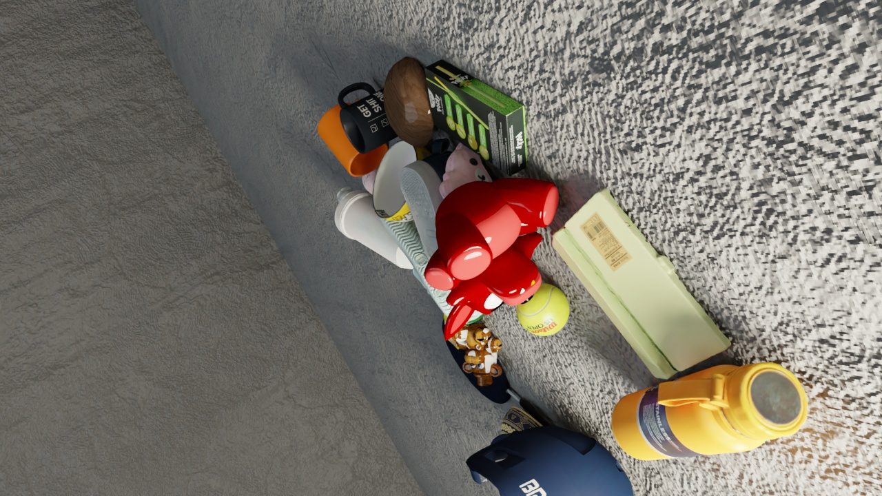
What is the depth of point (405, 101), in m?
0.81
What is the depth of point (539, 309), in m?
0.76
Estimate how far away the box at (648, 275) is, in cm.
64.0
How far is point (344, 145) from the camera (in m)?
0.99
